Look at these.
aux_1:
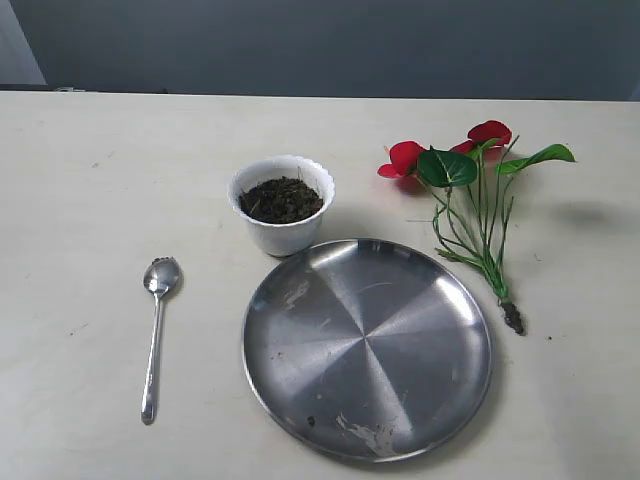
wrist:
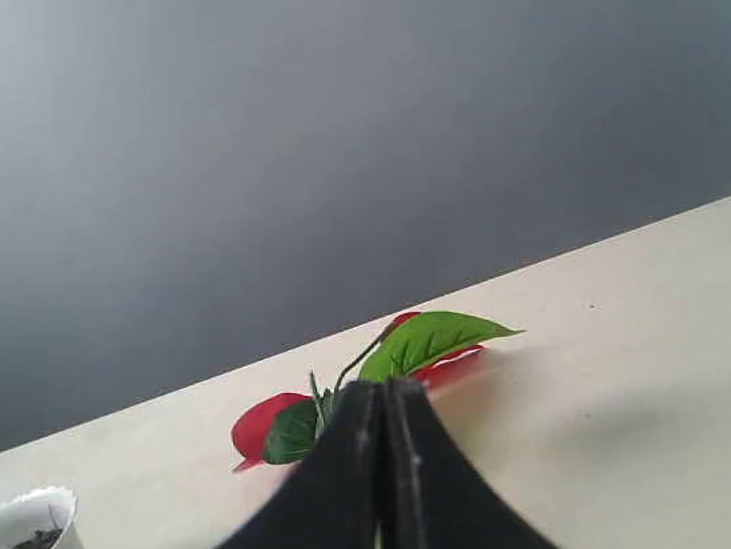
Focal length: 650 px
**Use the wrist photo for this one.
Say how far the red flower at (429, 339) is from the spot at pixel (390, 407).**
Looks like 13.7 inches.

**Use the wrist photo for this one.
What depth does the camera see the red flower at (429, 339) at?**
Roughly 17.6 inches.

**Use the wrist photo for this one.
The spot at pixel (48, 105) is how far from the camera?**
I'd estimate 39.1 inches.

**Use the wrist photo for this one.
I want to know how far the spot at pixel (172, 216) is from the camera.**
It's roughly 41.2 inches from the lens.

